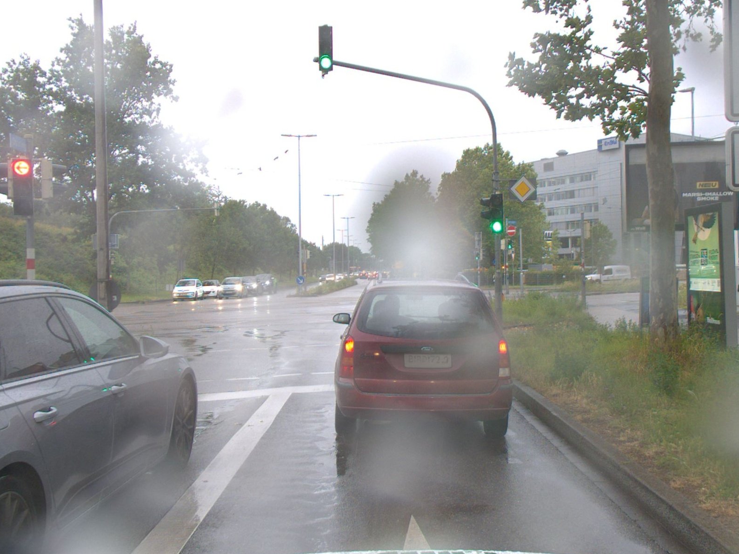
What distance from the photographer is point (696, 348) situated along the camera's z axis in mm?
9806

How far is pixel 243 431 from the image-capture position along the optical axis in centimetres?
728

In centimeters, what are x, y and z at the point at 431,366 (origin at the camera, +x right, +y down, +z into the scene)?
(53, 74, 643)

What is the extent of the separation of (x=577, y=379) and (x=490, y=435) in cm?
291

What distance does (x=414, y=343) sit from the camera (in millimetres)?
6423

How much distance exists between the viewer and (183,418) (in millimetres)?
5915

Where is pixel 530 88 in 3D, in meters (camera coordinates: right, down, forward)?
(2.16, -2.42, 9.99)

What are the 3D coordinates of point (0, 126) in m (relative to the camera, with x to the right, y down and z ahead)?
(-28.51, -11.10, 59.10)

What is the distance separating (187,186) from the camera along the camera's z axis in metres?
68.1

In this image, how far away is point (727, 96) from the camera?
6164mm

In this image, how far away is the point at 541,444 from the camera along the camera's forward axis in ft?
21.2

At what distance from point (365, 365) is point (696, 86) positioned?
3570 mm

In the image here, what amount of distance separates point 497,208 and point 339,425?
34.5ft

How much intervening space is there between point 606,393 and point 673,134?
3.03 m

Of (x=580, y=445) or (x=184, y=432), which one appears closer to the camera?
(x=184, y=432)

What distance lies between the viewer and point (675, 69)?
621cm

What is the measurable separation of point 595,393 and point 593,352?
102 inches

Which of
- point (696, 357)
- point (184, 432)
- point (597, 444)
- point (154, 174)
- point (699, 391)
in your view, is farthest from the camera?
point (154, 174)

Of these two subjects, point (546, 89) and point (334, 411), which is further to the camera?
point (546, 89)

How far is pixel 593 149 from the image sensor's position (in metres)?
6.50

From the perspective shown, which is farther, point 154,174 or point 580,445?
point 154,174

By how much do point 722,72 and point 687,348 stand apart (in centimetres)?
442

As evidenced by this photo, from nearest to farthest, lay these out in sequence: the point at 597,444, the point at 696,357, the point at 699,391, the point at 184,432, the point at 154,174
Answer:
the point at 184,432
the point at 597,444
the point at 699,391
the point at 696,357
the point at 154,174
